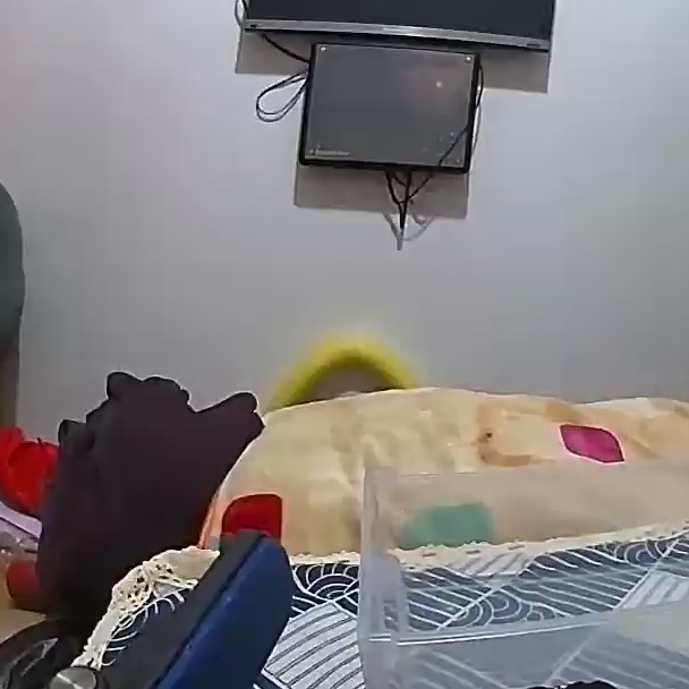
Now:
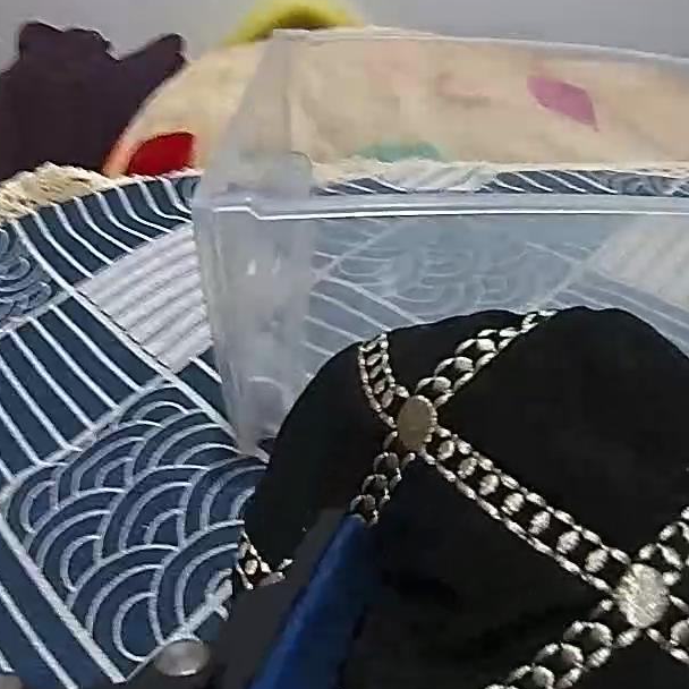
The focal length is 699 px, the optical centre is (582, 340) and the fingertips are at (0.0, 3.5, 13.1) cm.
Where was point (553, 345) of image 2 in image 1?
out of view
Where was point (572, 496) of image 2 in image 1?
out of view
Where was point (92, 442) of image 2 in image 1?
out of view
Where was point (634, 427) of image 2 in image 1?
out of view
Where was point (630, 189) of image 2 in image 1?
[636, 557]
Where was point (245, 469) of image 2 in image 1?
out of view
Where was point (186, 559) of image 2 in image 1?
out of view
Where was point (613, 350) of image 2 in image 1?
out of view
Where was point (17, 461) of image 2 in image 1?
out of view
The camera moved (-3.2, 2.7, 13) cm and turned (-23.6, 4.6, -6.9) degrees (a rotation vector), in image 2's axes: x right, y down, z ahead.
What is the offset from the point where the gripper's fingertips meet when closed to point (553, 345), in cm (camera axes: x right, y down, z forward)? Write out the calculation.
In image 1: out of view, so can't triangulate
Depth ≈ 11.6 cm
Right of the camera = (x - centre x) × depth / focal length = (553 - 582) × 11.6 / 699 = -0.5 cm
Down from the camera = (y - centre y) × depth / focal length = (345 - 340) × 11.6 / 699 = 0.1 cm
Offset = (right, down, depth) - fingertips = (-0.5, 0.1, 11.6) - (0.0, 3.5, 13.1) = (-0.5, -3.4, -1.5) cm
Between the fingers? no
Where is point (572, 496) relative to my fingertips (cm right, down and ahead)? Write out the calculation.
In image 1: out of view, so can't triangulate
Depth ≈ 10.1 cm
Right of the camera = (x - centre x) × depth / focal length = (572 - 582) × 10.1 / 699 = -0.1 cm
Down from the camera = (y - centre y) × depth / focal length = (496 - 340) × 10.1 / 699 = 2.3 cm
Offset = (right, down, depth) - fingertips = (-0.1, 2.3, 10.1) - (0.0, 3.5, 13.1) = (-0.1, -1.2, -3.0) cm
Between the fingers? no
